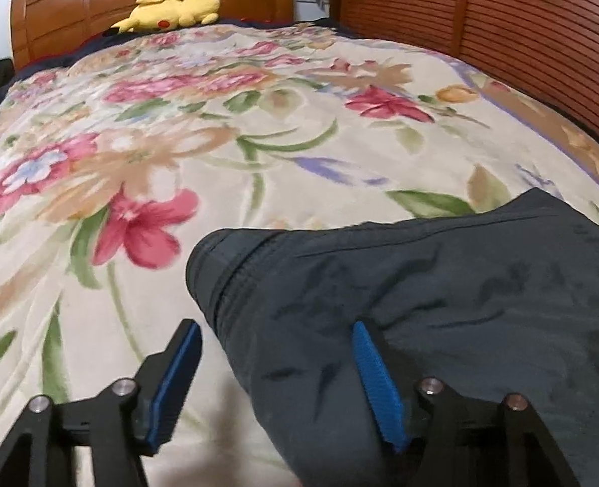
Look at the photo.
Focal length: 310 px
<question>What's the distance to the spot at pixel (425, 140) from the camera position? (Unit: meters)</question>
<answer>Around 0.347 m.</answer>
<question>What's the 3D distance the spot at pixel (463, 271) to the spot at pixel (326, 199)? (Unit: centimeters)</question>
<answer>Estimated: 13.8 cm.</answer>
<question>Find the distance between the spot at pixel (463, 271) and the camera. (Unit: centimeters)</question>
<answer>Around 15.2 cm.</answer>
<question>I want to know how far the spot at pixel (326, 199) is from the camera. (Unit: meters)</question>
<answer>It's about 0.260 m away.</answer>
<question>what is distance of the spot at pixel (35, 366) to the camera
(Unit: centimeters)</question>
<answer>13.1 cm from the camera.</answer>
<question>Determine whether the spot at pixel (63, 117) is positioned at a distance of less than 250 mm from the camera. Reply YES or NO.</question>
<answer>NO</answer>
